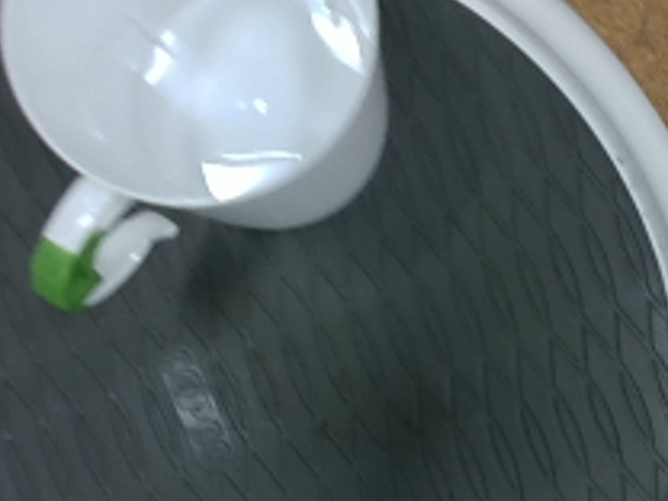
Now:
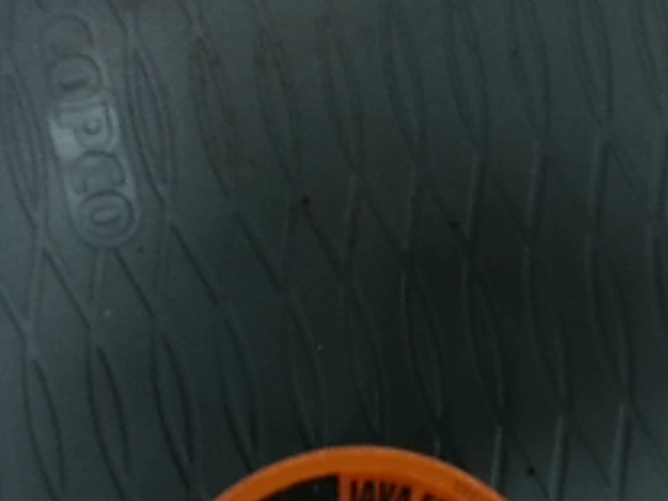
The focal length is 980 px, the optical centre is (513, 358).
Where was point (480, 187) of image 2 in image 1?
[418, 399]
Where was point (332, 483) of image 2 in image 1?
out of view
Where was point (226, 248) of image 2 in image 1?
[284, 459]
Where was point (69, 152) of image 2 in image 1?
[189, 423]
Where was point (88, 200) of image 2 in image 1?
[204, 448]
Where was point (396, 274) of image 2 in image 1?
[381, 455]
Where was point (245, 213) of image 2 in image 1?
[291, 437]
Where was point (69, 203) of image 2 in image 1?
[193, 451]
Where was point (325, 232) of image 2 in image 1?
[338, 439]
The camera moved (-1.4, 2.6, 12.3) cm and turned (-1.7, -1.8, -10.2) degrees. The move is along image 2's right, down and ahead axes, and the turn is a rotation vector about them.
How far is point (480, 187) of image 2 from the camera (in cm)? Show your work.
Same point in image 1: (418, 399)
Lens distortion: small
With the camera's turn undone = (418, 399) rotated by (1.7, 1.8, 10.2) degrees = (446, 355)
Shift in y = 355 - 187 = 168 px
Pixels from centre = 355 - 358 = -3 px
Depth = (focal length · move down - pixels from centre · move ahead) / shift = (980 · 2.6 - (-3) · 12.3) / 168 = (2548 - (-36.9)) / 168 = 2584.9 / 168 = 15.4 cm
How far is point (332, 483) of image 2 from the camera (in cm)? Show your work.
Same point in image 1: out of view, so can't triangulate
Depth by eye ≈ 11.1 cm
